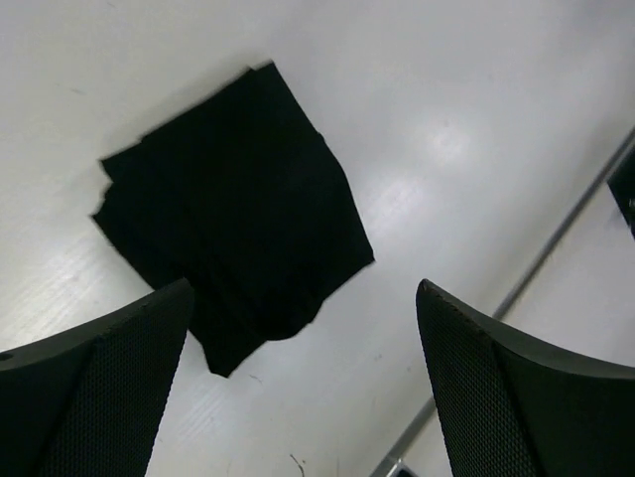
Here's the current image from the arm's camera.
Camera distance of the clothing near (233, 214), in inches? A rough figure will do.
12 inches
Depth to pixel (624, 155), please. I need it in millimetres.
491 millimetres
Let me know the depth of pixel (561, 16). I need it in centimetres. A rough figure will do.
43 centimetres
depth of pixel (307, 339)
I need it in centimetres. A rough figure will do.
34 centimetres
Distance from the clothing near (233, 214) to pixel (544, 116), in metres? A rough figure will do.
0.36 metres
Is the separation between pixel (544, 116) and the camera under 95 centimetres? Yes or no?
yes
